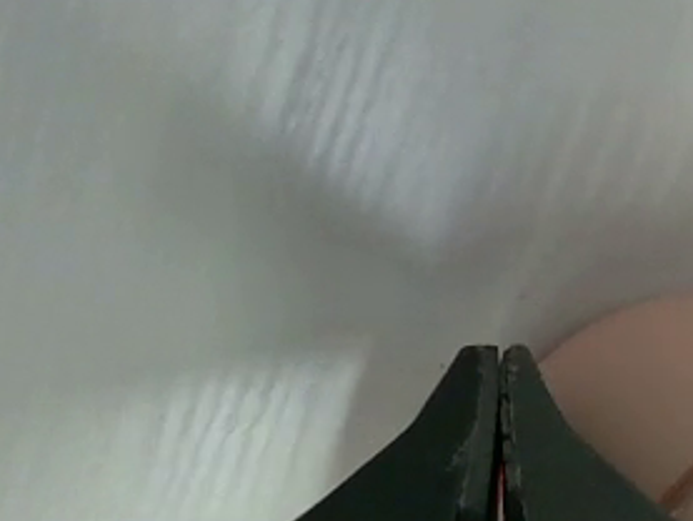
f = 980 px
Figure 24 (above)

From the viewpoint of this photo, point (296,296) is 14.5 cm away.
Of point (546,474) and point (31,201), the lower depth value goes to point (546,474).
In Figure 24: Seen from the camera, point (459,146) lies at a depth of 14.5 cm.
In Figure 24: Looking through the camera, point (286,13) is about 12.8 cm away.
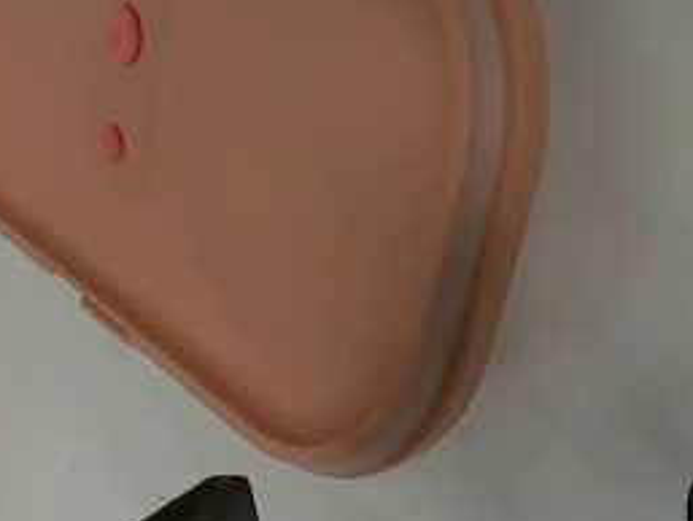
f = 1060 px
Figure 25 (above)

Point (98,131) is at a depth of 22.1 cm.
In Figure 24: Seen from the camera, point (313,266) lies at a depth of 14.4 cm.
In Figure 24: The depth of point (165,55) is 12.5 cm.
